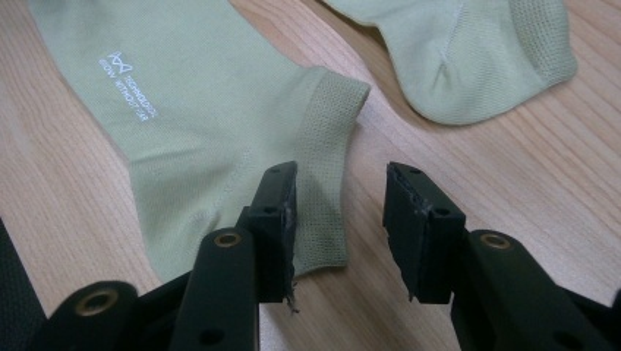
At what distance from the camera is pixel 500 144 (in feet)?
0.40

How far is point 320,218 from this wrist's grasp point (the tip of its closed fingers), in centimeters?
1.3

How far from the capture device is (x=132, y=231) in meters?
0.12

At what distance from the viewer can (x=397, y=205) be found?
0.09 meters

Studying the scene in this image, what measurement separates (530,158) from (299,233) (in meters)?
0.09

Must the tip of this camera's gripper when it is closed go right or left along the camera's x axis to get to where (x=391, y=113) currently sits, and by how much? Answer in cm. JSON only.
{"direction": "right", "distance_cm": 2.4}

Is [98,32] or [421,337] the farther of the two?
[98,32]

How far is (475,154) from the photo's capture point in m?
0.12

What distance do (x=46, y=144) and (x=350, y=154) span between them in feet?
0.41

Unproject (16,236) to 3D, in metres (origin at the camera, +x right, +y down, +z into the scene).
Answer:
(-0.111, 0.023, 0.120)

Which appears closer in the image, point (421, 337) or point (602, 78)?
point (421, 337)

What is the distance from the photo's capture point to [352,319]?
10.5 cm

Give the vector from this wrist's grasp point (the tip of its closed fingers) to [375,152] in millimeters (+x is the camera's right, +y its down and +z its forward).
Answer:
(16, -15, 10)

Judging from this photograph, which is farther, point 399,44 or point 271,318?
point 399,44

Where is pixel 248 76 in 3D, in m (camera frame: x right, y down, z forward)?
(-0.026, -0.042, 0.136)

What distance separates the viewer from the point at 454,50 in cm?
13.5

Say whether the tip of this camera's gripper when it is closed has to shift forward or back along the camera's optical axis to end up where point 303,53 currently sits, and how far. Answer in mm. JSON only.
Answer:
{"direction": "forward", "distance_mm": 26}

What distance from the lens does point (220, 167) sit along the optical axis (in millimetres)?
116

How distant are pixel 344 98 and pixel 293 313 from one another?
2.86 inches

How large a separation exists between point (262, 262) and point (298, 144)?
0.04 m

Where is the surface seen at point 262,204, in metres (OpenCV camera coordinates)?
(-0.011, 0.007, 0.075)

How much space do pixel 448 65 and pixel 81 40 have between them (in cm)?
16.5

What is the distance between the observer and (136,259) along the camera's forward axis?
115 millimetres

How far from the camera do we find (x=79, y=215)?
12.1cm

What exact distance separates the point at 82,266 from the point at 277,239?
90 mm
